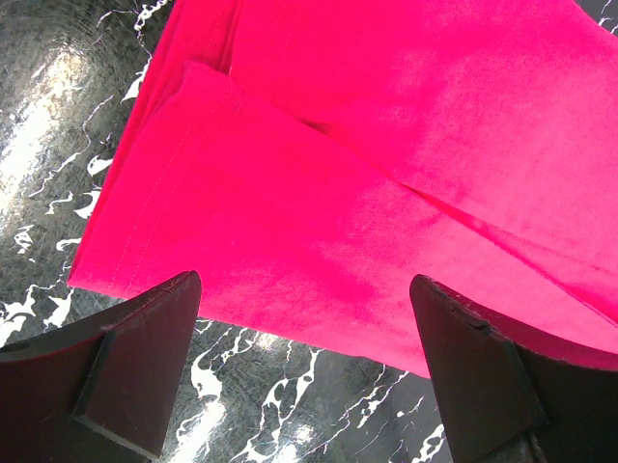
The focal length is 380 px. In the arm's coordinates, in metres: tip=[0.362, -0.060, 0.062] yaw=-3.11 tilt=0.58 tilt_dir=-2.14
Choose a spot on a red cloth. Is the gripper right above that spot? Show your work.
Red cloth: pixel (323, 151)
Going straight down, the gripper lands at: (277, 244)
Offset right in the picture ≈ 0.021 m
Offset up in the picture ≈ 0.044 m
Picture right, in the arm's axes = (cos(yaw), sin(yaw)) = (cos(-3.11), sin(-3.11)) = (-1.000, -0.032)
Picture up, in the arm's axes = (-sin(yaw), cos(yaw)) = (0.032, -1.000)
Move = offset right × picture right + offset up × picture up = 0.021 × (-1.000, -0.032) + 0.044 × (0.032, -1.000) = (-0.020, -0.045) m
Target = tip + move = (0.362, -0.060) + (-0.020, -0.045) = (0.342, -0.105) m
Length of the move = √((-0.020)² + (-0.045)²) = 0.049 m
Lined up (within 0.02 m)? 0.049 ≥ 0.02, so no
